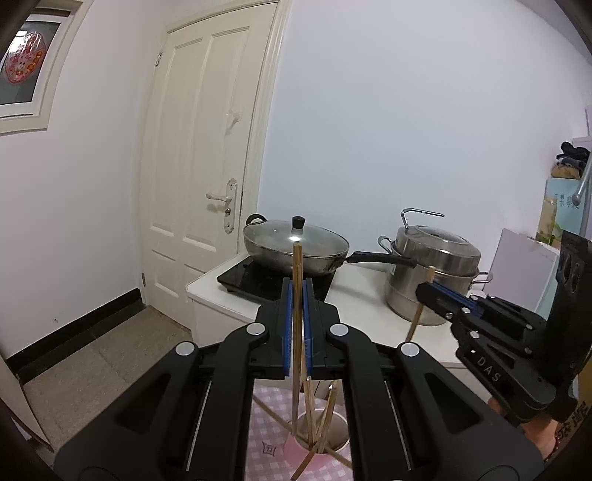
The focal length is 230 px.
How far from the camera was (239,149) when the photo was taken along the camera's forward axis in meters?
0.948

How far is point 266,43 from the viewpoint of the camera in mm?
800

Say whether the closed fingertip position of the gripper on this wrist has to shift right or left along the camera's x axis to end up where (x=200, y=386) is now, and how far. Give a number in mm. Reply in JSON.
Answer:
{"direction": "left", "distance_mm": 32}

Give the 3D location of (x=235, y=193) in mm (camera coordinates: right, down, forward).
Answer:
(-279, -155, 993)

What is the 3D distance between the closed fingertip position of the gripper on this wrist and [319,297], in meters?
0.458

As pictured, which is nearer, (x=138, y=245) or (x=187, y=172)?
(x=187, y=172)

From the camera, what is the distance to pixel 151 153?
3.708 feet

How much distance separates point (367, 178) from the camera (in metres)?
0.828

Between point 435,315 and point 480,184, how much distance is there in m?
0.569

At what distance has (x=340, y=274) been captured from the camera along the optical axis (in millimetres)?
808

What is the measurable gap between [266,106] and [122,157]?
40.71 inches

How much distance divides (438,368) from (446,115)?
0.956 m

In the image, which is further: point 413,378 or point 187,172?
point 187,172

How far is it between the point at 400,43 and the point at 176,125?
117.8 centimetres

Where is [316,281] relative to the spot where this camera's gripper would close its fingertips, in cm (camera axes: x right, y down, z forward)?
(5.2, 11.5, 50.9)

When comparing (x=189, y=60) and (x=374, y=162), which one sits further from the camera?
(x=189, y=60)

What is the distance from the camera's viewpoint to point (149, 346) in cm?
105.6

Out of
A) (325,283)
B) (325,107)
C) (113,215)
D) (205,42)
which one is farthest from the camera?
(113,215)

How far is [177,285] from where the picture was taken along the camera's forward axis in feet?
4.173

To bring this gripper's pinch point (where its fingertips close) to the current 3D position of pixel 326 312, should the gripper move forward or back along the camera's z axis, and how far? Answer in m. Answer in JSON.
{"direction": "back", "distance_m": 0.039}

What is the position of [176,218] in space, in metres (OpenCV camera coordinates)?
(-0.680, -0.055, 1.155)

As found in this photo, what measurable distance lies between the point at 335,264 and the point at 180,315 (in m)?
1.262

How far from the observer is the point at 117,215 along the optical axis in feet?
3.863

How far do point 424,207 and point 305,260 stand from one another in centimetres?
54.4

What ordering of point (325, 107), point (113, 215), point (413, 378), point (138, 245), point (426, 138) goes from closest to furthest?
1. point (413, 378)
2. point (426, 138)
3. point (325, 107)
4. point (113, 215)
5. point (138, 245)

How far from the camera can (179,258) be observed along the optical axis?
3.972ft

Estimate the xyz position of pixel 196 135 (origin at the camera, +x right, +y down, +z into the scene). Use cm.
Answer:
(-51.4, -47.0, 100.8)
